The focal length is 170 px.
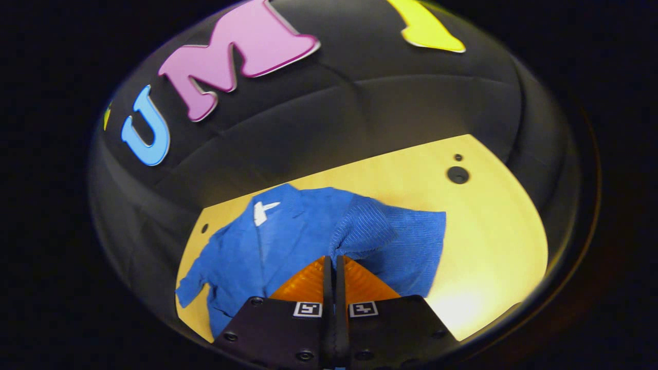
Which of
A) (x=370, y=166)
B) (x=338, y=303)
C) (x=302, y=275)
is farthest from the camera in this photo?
(x=370, y=166)

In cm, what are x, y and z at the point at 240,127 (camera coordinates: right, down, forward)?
(-19.6, -15.4, 29.9)

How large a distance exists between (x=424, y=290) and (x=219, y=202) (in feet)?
2.315

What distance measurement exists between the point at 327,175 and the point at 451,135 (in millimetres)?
373

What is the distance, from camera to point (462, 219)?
8.25 inches

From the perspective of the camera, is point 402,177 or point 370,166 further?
point 370,166

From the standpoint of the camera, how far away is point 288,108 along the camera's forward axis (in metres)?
0.277

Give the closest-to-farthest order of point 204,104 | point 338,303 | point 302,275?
point 338,303 → point 302,275 → point 204,104

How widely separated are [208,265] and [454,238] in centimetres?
58.3

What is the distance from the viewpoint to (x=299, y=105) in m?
0.274

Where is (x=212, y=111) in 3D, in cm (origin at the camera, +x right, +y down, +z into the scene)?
(-25.3, -19.1, 24.6)

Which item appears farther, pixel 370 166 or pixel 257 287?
pixel 370 166

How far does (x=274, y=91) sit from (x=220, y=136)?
184 mm

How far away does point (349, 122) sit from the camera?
31.6 centimetres

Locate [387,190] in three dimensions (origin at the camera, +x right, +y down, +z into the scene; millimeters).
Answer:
(117, 2, 321)

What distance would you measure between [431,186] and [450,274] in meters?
0.194

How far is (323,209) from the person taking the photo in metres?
0.329

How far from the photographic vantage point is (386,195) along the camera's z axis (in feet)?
1.026

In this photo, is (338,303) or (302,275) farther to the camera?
(302,275)

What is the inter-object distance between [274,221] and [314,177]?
0.169 m

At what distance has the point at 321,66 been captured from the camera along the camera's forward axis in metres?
0.202

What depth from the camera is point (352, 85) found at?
0.240 meters

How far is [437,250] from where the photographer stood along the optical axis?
173 millimetres
